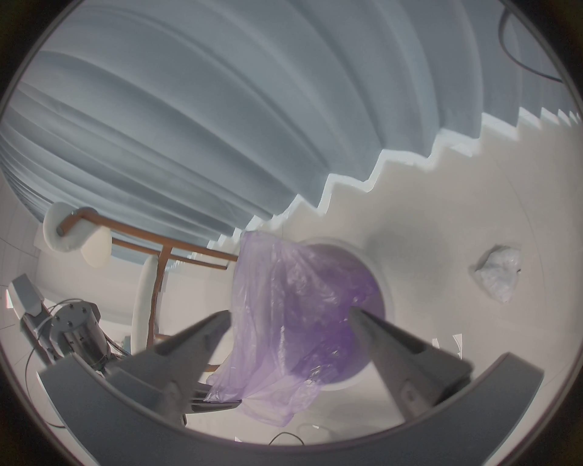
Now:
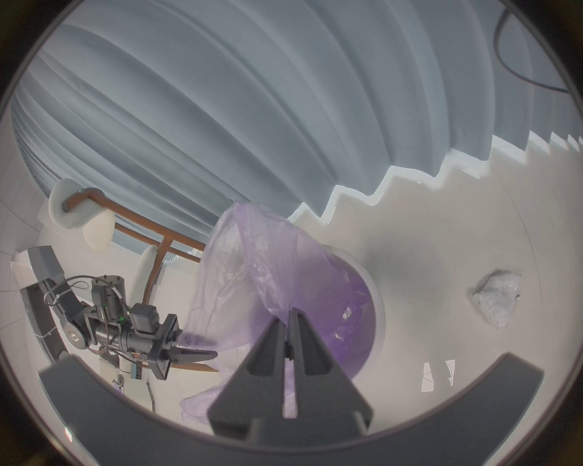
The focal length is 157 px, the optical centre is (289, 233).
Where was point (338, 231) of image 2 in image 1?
[336, 220]
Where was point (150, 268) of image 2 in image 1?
[154, 279]
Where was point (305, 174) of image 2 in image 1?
[297, 166]
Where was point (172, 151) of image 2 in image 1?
[159, 158]
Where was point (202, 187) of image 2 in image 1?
[194, 190]
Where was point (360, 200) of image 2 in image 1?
[355, 187]
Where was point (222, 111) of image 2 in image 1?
[206, 112]
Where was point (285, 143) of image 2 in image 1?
[274, 138]
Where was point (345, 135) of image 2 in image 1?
[334, 124]
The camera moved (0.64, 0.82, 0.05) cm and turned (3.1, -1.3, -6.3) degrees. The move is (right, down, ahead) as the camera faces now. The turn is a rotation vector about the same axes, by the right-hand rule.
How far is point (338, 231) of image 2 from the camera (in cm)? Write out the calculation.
Match in image 1: (336, 220)
Lens distortion: small
Corrected for the turn = (336, 220) rotated by (-3.1, 1.3, 6.3) degrees = (340, 234)
Parallax in y = 234 - 231 = 3 px, too small to triangulate
Estimated depth ~ 51.8 cm
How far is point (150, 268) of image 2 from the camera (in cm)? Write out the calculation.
Match in image 1: (154, 279)
Lens distortion: too large to triangulate
Estimated depth ~ 35.1 cm
